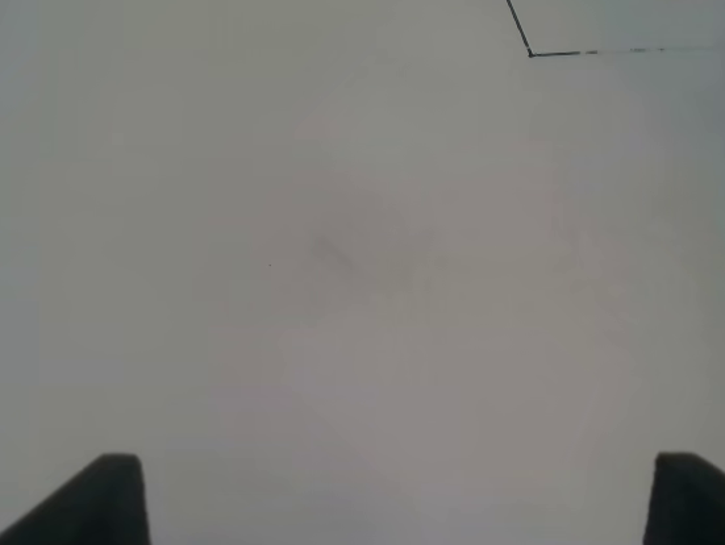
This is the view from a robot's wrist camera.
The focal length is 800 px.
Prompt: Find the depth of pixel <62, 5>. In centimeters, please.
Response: 51.8 cm.

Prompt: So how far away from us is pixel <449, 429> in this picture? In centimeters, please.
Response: 36.7 cm.

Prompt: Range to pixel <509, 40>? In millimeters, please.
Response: 531 mm.

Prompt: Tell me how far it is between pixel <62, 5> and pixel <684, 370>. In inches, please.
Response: 16.9 in.

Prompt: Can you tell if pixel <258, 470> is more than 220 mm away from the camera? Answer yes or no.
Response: Yes.

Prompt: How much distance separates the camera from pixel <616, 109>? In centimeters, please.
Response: 49.9 cm.

